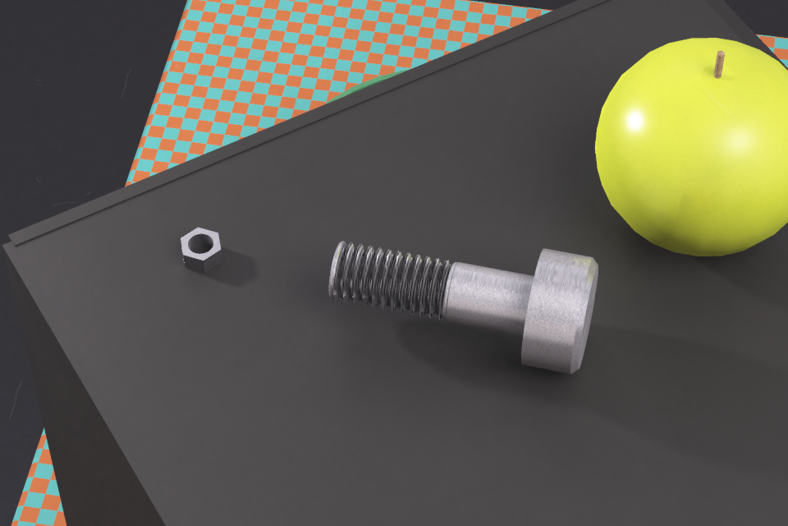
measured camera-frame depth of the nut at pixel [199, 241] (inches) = 28.8
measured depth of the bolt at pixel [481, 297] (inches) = 27.0
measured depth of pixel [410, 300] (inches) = 27.3
